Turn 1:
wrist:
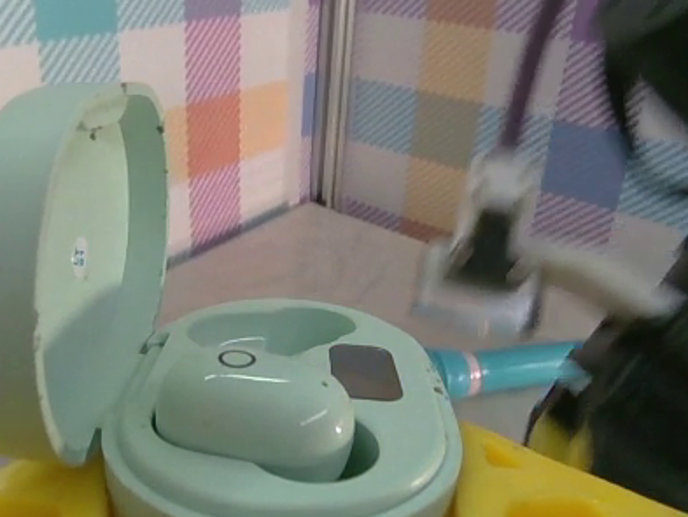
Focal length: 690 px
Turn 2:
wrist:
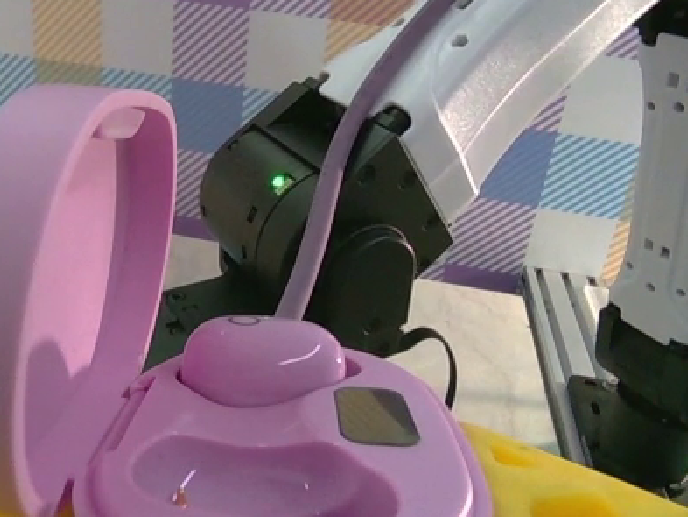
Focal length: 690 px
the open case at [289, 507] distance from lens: 74 mm
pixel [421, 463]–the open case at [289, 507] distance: 15 mm
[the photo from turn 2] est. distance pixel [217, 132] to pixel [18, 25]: 272 mm
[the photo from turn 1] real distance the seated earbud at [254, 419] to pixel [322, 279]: 686 mm
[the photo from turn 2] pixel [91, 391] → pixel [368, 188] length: 138 mm
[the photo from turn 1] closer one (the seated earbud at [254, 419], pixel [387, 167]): The seated earbud at [254, 419]
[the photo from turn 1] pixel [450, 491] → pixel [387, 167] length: 888 mm
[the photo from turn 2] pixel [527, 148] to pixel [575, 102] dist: 67 mm
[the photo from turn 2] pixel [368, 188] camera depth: 219 mm
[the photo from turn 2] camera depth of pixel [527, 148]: 768 mm
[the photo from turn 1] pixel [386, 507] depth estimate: 63 mm
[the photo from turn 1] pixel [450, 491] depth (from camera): 69 mm
